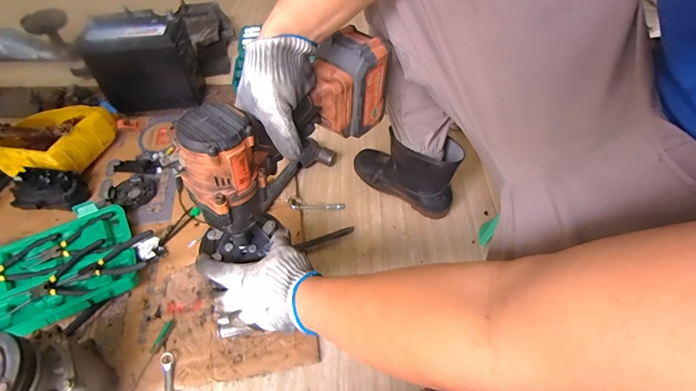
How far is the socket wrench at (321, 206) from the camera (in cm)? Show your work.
Edge pixels: (287, 202), (344, 208)
True size parallel to the image plane ≈ 12.2 cm
Size in the image = √((344 − 287)² + (208 − 202)²) = 57 px
Focal length ≈ 370 px
Distance = focal length × true size ÷ size in the image = 370 × 12.2 ÷ 57 = 79.2 cm
